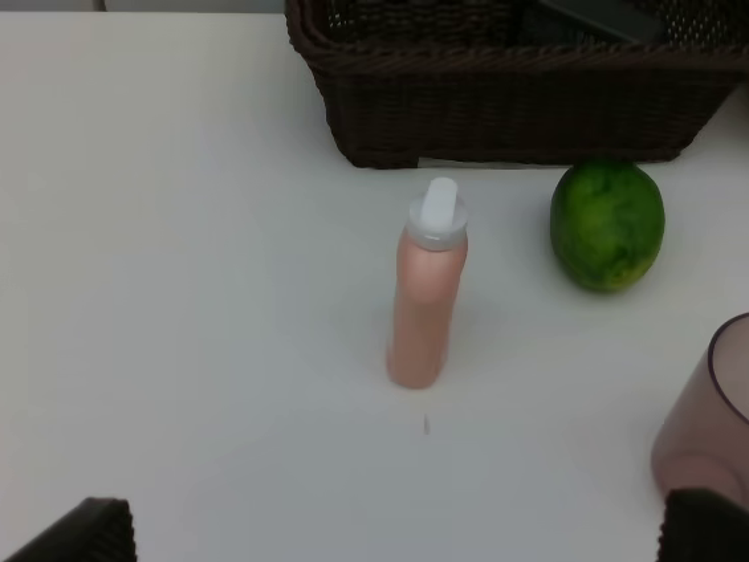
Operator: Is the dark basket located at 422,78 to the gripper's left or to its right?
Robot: right
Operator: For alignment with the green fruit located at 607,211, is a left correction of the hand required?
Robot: no
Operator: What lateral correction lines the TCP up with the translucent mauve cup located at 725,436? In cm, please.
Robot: right 14.1 cm
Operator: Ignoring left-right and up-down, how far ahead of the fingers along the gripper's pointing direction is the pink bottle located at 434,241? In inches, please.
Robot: 9.2 in
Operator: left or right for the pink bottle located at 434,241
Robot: right
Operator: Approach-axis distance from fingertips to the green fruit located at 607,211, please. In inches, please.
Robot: 13.0 in
